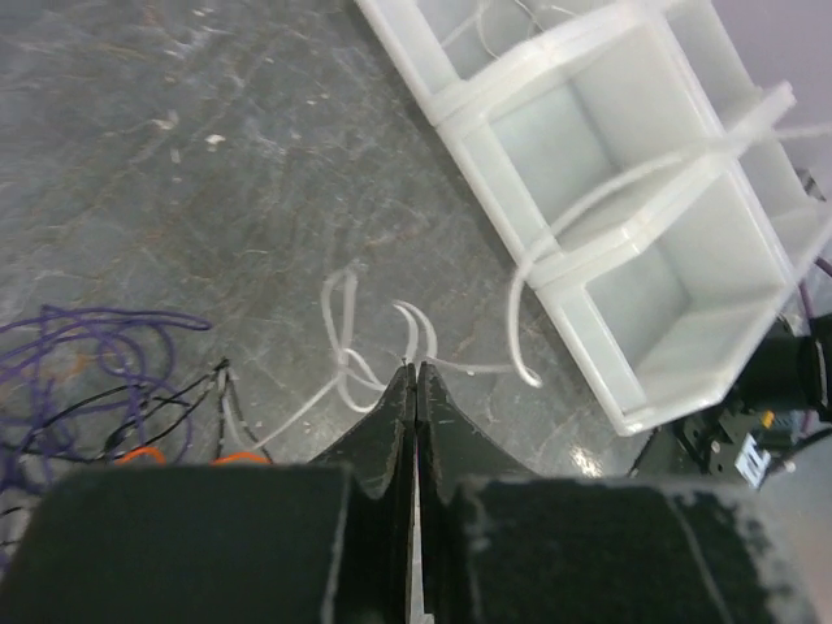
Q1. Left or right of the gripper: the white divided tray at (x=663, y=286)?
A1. Right.

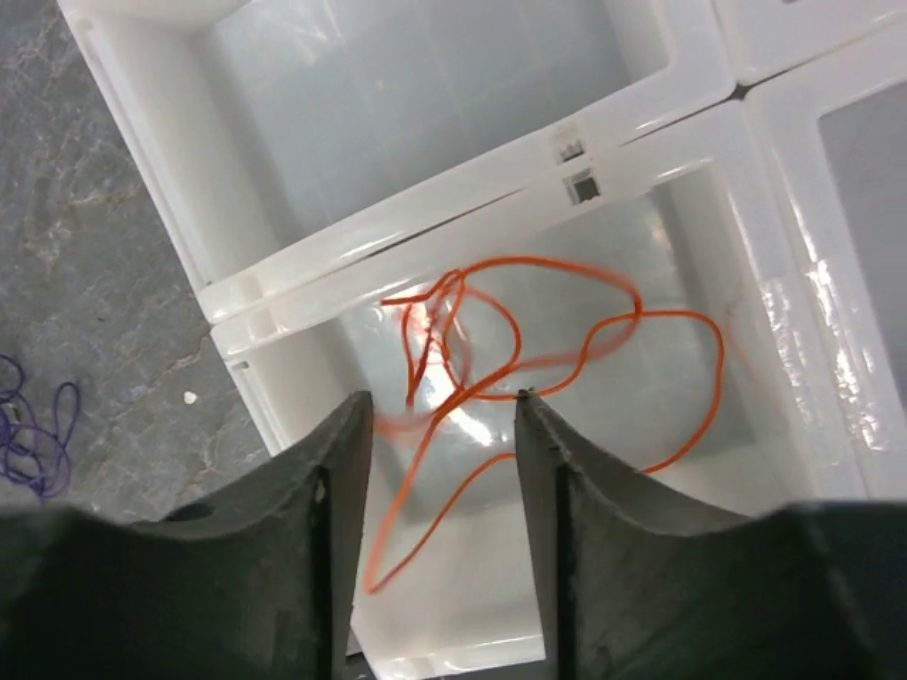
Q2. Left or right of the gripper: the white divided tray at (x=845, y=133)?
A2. Right.

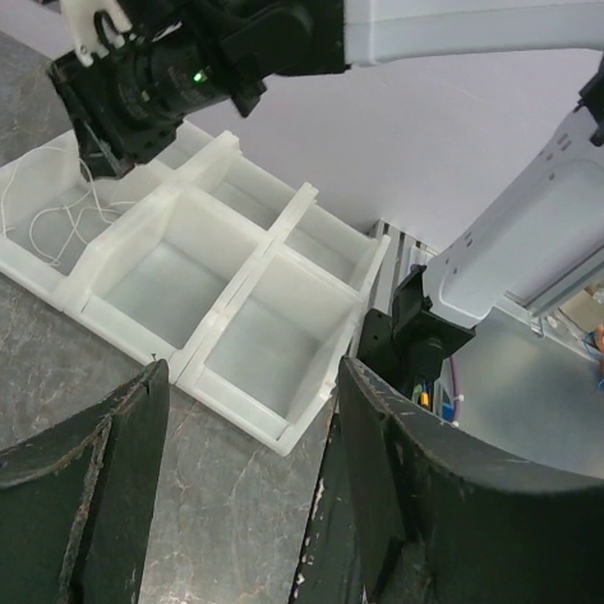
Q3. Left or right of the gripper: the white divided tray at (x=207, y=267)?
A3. Left.

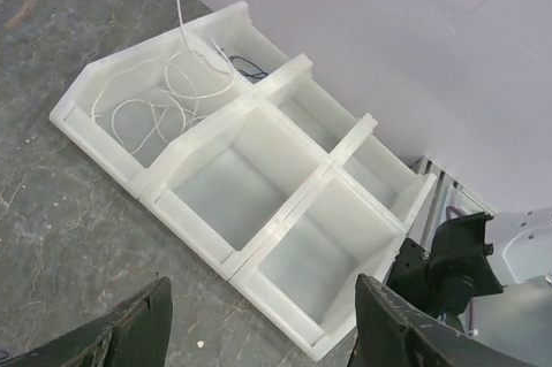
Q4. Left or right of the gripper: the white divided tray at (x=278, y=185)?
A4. Right.

